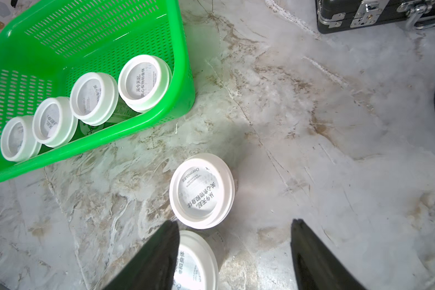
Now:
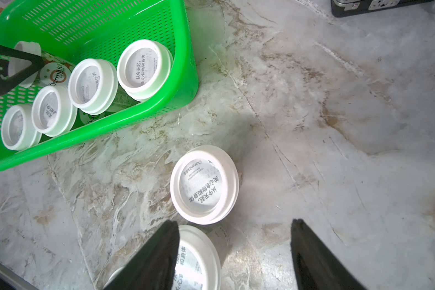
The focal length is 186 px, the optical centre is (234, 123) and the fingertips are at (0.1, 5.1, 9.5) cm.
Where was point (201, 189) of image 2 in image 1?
[199, 195]
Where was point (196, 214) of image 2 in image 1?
[194, 219]
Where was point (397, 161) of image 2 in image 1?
[380, 165]
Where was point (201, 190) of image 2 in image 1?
[199, 196]
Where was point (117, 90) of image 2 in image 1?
[118, 102]
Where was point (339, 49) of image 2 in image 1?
[325, 63]
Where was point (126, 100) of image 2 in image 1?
[125, 111]
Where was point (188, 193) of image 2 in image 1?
[186, 199]
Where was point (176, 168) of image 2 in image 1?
[175, 175]
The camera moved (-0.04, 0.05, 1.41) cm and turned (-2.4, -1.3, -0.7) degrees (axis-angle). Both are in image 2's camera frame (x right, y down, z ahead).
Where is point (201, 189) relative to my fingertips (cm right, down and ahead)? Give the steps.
In image 1: (199, 195)
Lens distortion: small
With the camera's turn undone = (199, 195) rotated by (2.4, 1.3, 0.7) degrees = (203, 186)
Disparity in y = 186 − 189 = -3 px, too small to triangulate
Estimated depth ≈ 19.1 cm
Right of the camera ≈ -3.4 cm
Down from the camera ≈ 6.4 cm
From the fingertips = (right, down, depth) − fingertips = (-3.4, 6.4, 19.1) − (0.1, 5.1, 9.5) = (-3.5, 1.3, 9.6) cm
Would closing now pinch that exact spot? no
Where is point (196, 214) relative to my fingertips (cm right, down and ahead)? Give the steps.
In image 1: (194, 219)
Lens distortion: small
With the camera's turn undone = (194, 219) rotated by (2.4, 1.3, 0.7) degrees = (198, 208)
Disparity in y = 208 − 214 = -6 px, too small to triangulate
Estimated depth ≈ 18.0 cm
Right of the camera ≈ -3.7 cm
Down from the camera ≈ 8.2 cm
From the fingertips = (right, down, depth) − fingertips = (-3.7, 8.2, 18.0) − (0.1, 5.1, 9.5) = (-3.8, 3.1, 8.5) cm
Would closing now pinch that exact spot? no
